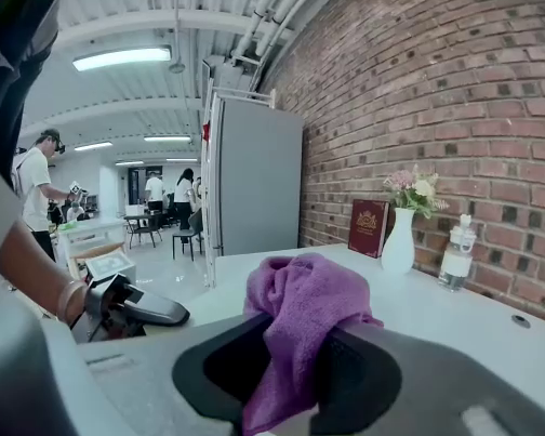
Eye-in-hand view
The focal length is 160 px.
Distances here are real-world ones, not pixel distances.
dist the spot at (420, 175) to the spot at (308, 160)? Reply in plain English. I'd say 778 mm.
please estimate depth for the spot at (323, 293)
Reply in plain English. I'd estimate 84 mm.
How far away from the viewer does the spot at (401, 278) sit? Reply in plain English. Roughly 374 mm.
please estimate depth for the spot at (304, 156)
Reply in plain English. I'd say 1103 mm.
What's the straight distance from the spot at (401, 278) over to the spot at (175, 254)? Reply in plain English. Estimated: 3093 mm.
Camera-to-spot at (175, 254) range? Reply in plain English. The camera is 2624 mm from the spot at (175, 254).
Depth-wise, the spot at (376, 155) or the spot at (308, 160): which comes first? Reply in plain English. The spot at (376, 155), by the look of it.
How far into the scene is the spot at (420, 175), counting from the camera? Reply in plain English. The depth is 337 mm.
